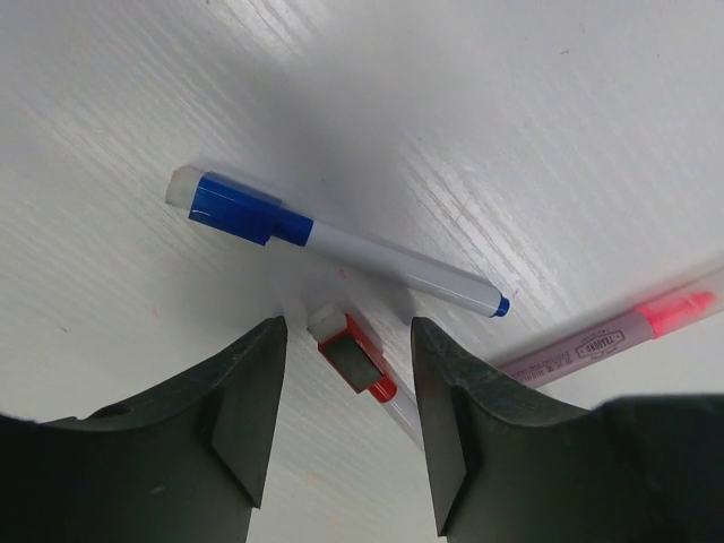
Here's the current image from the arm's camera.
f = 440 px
Measured at the fingertips, my distance to the blue cap at <230, 206> is 5.5 centimetres.
Counting only the direction the gripper points, the white pen barrel at <458, 287> is ahead of the jaw tips by 0.7 centimetres.
The side offset from the fingertips to the white pen barrel at <458, 287> works out to 3.6 centimetres right.
